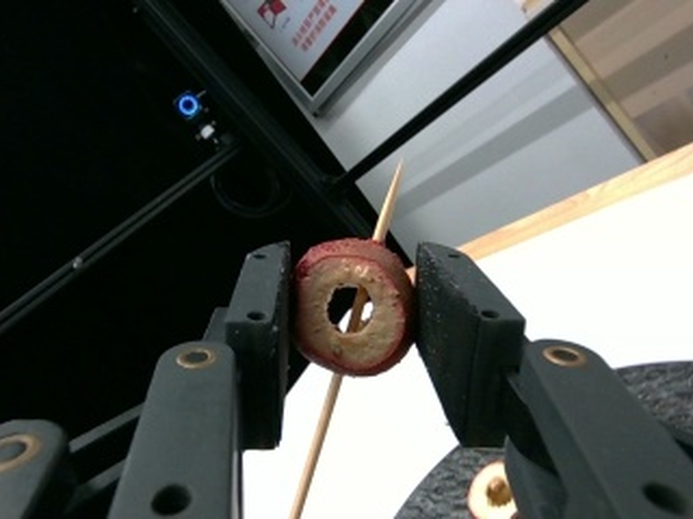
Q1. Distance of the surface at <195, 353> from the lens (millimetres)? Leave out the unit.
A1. 71

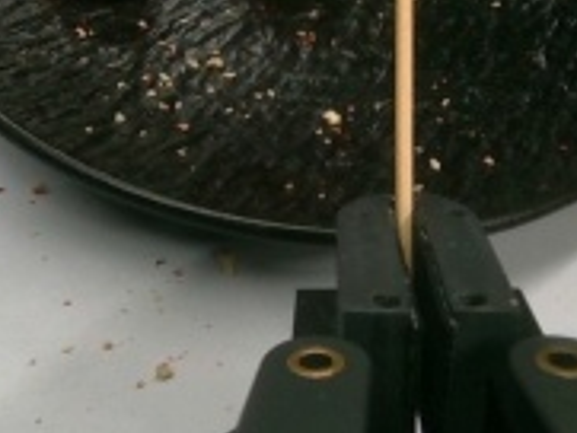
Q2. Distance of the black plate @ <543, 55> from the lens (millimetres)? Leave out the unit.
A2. 199

